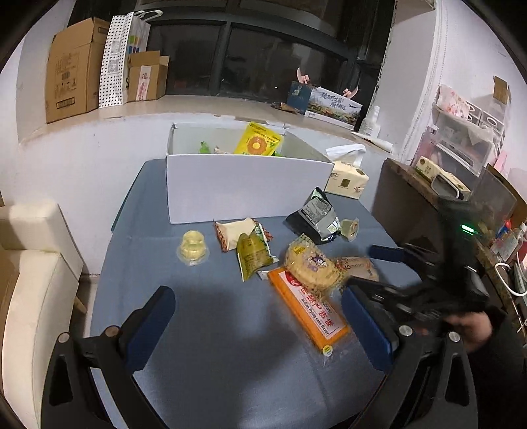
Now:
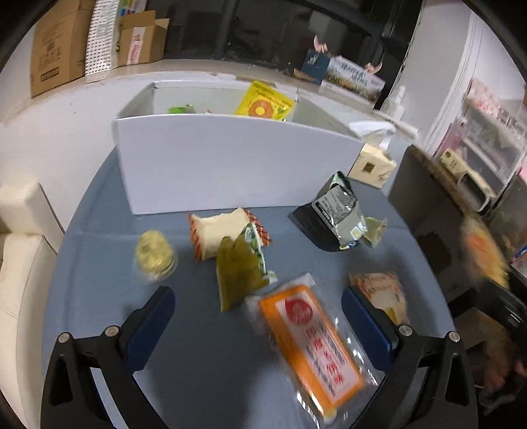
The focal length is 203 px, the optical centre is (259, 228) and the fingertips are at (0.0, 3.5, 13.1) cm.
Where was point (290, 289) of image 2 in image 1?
[288, 265]
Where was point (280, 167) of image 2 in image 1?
[274, 188]
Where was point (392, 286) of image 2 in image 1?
[365, 264]
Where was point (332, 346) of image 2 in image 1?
[322, 302]
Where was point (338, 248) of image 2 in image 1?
[320, 240]
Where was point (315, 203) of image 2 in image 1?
[300, 210]
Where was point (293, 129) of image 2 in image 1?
[282, 161]
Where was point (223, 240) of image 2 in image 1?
[240, 236]
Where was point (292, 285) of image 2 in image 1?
[289, 264]
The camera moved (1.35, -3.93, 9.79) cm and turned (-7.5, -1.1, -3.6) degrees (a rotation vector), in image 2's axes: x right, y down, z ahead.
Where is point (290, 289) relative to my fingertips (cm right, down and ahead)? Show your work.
Same point in image 1: (288, 265)
Lens distortion: small
With the camera's turn undone = (288, 265) rotated by (7.5, 1.1, 3.6) degrees = (290, 240)
Parallax in y = 240 − 289 = -49 px
Pixels from centre = 240 − 228 = 12 px
Depth = (focal length × move down − pixels from centre × move ahead) / parallax = (203 × (-3.93) − 12 × 9.79) / (-49) = (-797.79 − 117.48) / (-49) = -915.27 / (-49) = 18.7 cm
Right of the camera ≈ 2.9 cm
Down from the camera ≈ 5.9 cm
Offset = (right, down, depth) − fingertips = (2.9, 5.9, 18.7) − (0.0, 3.5, 13.1) = (2.9, 2.4, 5.6) cm
Between the fingers? no
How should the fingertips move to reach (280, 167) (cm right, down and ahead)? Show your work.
Same point in image 1: (274, 188)
Lens distortion: small
With the camera's turn undone = (274, 188) rotated by (7.5, 1.1, 3.6) degrees = (282, 161)
Parallax in y = 161 − 167 = -6 px, too small to triangulate
Depth by eye ≈ 21.8 cm
Right of the camera ≈ 2.3 cm
Down from the camera ≈ -6.7 cm
Offset = (right, down, depth) − fingertips = (2.3, -6.7, 21.8) − (0.0, 3.5, 13.1) = (2.3, -10.2, 8.7) cm
Between the fingers? no
